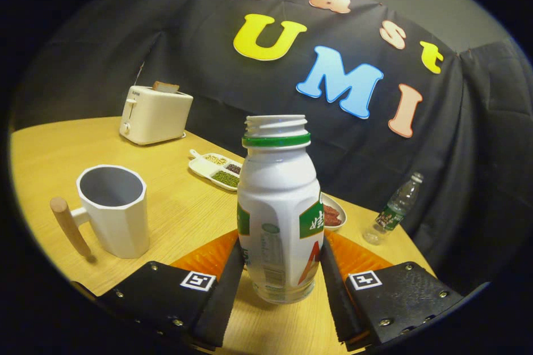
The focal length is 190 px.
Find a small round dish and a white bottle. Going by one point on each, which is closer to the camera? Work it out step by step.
Small round dish: pixel (333, 202), depth: about 49.6 cm
White bottle: pixel (280, 214), depth: about 9.3 cm
Compare the depths: 9.3 < 49.6
Closer: white bottle
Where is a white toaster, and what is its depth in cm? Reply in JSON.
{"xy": [154, 118], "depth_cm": 44.7}
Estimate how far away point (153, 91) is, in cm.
43.0
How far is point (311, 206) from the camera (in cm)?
10.1
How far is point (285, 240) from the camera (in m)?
0.096
